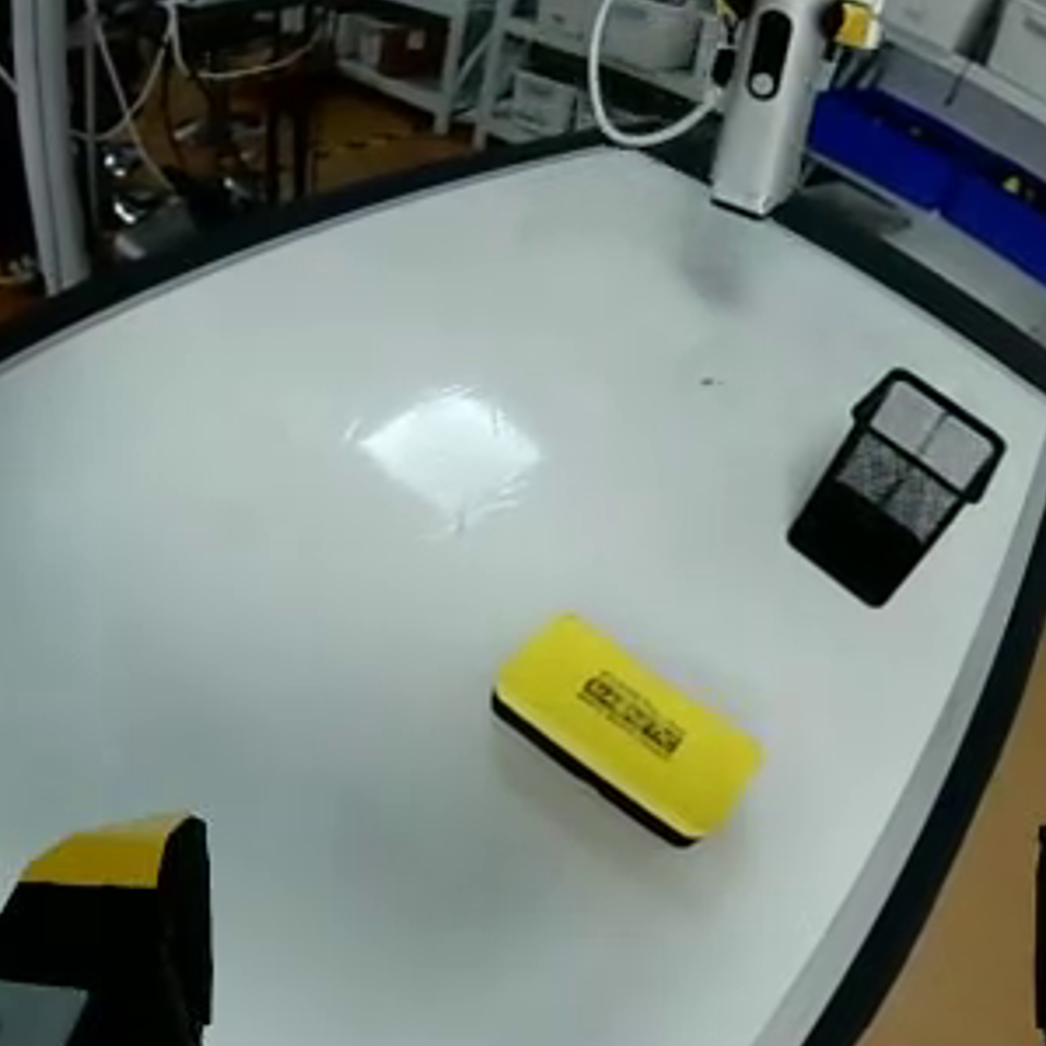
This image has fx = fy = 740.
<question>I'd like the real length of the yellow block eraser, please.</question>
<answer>approximately 10.8 centimetres</answer>
